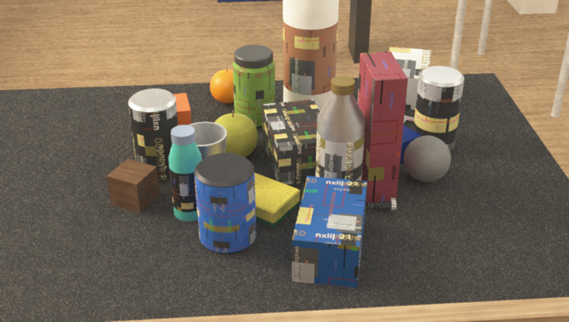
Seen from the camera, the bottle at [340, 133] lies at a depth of 96 centimetres.
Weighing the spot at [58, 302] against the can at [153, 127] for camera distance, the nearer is the spot at [58, 302].
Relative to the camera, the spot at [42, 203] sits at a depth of 104 centimetres.
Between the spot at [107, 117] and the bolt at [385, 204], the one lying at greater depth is the spot at [107, 117].
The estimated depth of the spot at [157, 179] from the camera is 104 centimetres.
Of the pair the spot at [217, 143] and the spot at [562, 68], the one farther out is the spot at [562, 68].
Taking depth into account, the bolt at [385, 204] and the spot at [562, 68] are 173 centimetres apart.
